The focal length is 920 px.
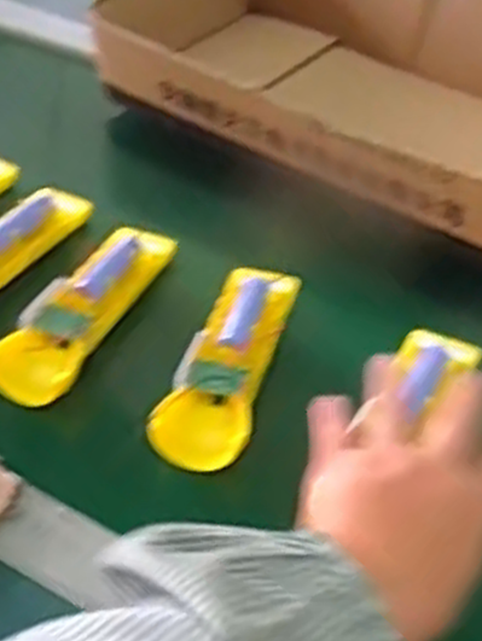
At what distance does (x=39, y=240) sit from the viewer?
0.65 meters

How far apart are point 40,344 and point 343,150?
247 mm

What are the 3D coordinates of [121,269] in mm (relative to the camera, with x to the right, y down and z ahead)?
(-78, -32, 609)

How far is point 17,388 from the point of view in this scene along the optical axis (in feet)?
1.78

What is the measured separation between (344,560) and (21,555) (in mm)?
199

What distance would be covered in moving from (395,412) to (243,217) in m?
0.49

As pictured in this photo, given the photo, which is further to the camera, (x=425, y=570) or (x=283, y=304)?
(x=283, y=304)

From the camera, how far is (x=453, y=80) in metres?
0.82

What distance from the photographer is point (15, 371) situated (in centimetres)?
54.3

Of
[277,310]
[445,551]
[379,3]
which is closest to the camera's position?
[445,551]

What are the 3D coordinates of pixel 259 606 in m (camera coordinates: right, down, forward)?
(0.006, 0.099, 0.313)

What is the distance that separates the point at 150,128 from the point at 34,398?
374 millimetres

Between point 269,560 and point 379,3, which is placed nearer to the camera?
point 269,560

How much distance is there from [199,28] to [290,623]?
652 mm

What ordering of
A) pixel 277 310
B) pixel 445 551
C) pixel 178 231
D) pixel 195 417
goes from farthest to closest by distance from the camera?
pixel 178 231 > pixel 277 310 > pixel 195 417 > pixel 445 551

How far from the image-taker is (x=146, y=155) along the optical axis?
855 mm

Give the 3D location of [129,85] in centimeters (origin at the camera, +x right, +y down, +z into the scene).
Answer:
(-8.7, -18.4, 75.0)

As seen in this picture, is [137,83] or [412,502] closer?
[412,502]

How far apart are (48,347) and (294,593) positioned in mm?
291

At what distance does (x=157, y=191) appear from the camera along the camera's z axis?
2.882ft

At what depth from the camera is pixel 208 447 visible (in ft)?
1.65

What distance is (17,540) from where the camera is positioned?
0.47 m

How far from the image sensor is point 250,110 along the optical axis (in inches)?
26.94
